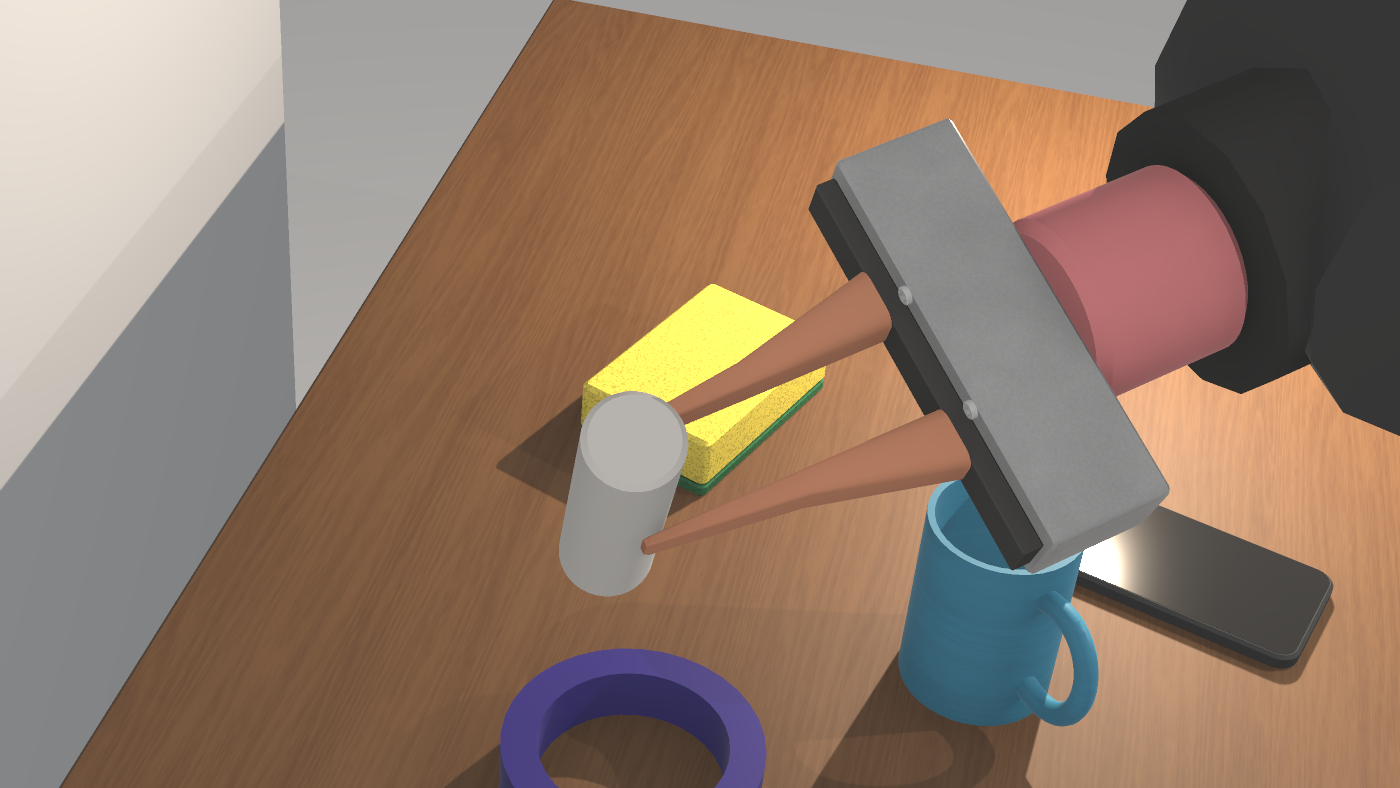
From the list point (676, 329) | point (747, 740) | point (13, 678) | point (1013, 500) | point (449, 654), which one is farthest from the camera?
point (13, 678)

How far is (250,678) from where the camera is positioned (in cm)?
89.3

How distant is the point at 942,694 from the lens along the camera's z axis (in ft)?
2.96

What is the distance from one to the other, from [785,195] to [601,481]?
750mm

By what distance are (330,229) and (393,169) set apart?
168 millimetres

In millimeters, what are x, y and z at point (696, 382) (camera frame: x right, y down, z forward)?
(-2, -5, 1024)

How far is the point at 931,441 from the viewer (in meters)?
0.53

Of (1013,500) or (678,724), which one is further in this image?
(678,724)

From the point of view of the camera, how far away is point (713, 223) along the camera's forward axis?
1.19 metres

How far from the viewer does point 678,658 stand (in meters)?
0.89

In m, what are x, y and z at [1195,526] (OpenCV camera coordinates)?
(0.230, 0.062, 1.007)

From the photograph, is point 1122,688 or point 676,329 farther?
point 676,329

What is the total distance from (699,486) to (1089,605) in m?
0.18

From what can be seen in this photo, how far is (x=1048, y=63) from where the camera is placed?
3.33 m

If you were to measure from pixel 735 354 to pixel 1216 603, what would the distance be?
253 millimetres

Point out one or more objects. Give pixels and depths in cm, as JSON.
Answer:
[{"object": "cylinder", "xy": [620, 490], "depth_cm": 48.5}, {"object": "phone", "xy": [1211, 585], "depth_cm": 97.6}]

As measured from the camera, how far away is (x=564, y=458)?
1022 mm

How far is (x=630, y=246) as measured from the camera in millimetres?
1167
